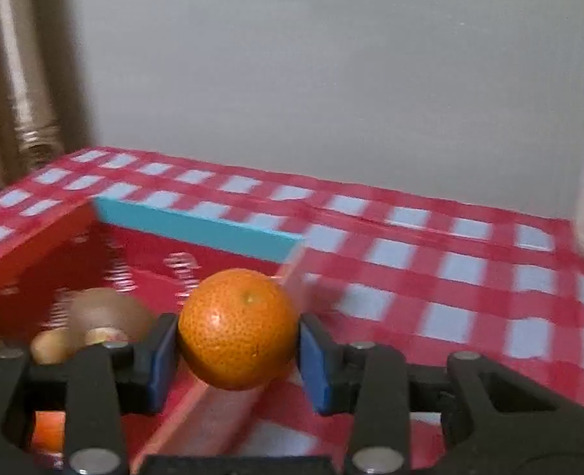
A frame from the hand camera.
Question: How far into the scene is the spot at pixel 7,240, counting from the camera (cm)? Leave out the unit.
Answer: 38.7

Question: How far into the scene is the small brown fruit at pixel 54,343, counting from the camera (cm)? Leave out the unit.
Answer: 24.2

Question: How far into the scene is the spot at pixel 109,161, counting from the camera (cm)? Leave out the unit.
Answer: 54.2

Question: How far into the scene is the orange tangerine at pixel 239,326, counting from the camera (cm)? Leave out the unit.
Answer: 11.0

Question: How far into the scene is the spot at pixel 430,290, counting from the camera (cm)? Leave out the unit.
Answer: 32.0

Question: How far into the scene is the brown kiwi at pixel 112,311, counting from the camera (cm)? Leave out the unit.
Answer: 22.9

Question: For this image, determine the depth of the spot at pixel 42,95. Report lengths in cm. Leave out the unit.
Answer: 59.2

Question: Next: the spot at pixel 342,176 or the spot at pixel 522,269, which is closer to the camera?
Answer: spot at pixel 522,269

